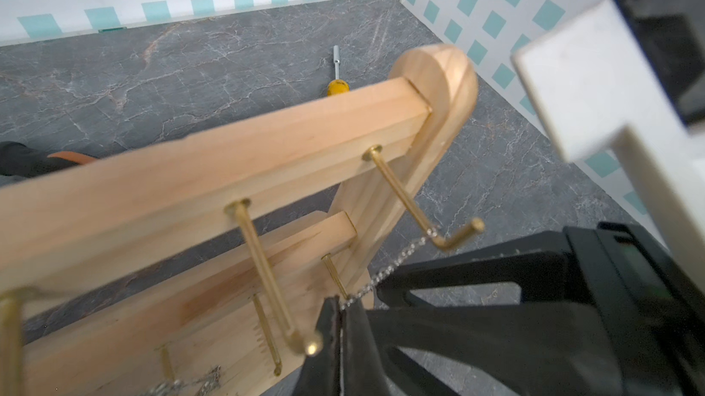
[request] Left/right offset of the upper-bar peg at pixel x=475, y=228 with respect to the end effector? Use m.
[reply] 0.029 right
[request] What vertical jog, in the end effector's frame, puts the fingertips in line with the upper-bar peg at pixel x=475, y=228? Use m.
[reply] 0.047 up
